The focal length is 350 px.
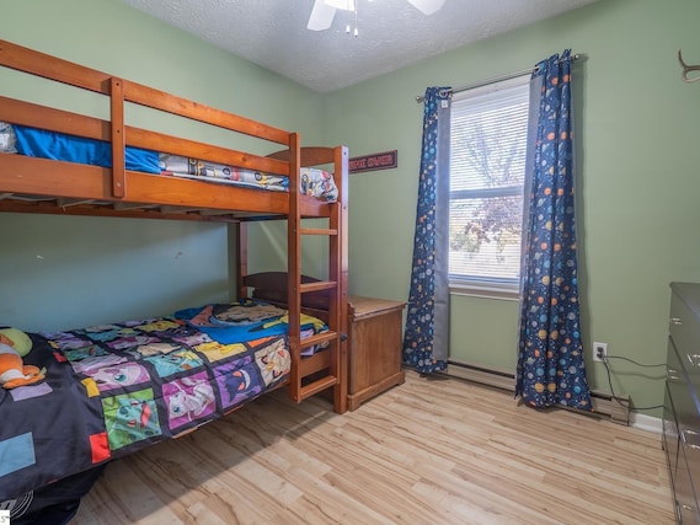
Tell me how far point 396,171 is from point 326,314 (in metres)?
1.44

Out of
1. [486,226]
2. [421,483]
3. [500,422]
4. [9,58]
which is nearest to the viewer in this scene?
[9,58]

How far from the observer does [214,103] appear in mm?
2613

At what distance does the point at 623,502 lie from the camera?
1400mm

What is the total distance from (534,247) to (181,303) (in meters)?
2.47

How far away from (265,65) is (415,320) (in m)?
2.44

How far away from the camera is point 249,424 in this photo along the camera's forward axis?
2.06m

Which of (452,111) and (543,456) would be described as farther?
(452,111)

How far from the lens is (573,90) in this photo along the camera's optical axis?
2.12 metres

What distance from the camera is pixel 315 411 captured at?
221 centimetres

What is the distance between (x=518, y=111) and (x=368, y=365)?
80.3 inches

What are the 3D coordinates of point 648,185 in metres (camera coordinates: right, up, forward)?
(1.70, 0.44, 1.92)

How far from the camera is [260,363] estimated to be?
1730 mm

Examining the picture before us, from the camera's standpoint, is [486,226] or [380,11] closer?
[380,11]

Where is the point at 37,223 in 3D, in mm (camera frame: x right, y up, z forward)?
(-1722, 217, 1950)

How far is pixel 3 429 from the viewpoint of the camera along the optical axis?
3.40ft

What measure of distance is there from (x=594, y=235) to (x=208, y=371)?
2302mm

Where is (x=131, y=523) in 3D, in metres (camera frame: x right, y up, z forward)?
(-0.84, -1.00, 1.34)

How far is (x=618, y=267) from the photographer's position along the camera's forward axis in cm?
203

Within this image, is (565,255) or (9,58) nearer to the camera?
(9,58)

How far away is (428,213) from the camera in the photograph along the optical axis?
8.79 ft

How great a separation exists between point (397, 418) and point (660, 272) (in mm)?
1721

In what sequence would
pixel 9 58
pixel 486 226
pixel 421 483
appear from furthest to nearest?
pixel 486 226
pixel 421 483
pixel 9 58
